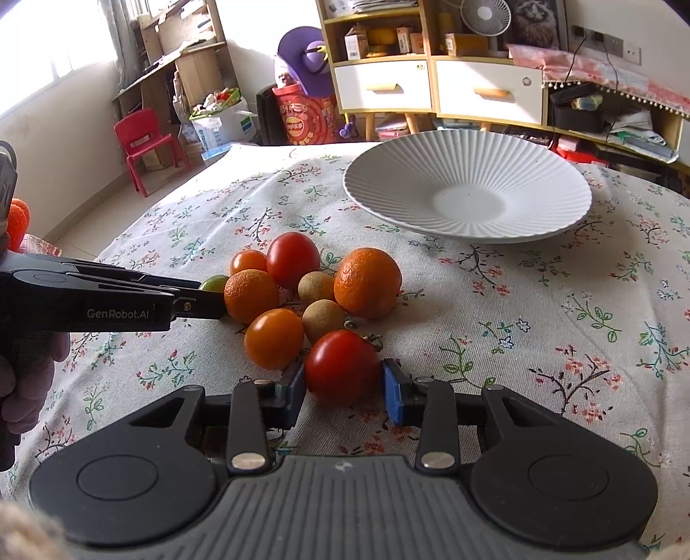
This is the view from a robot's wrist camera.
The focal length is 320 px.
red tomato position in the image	(343, 366)
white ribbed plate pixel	(468, 192)
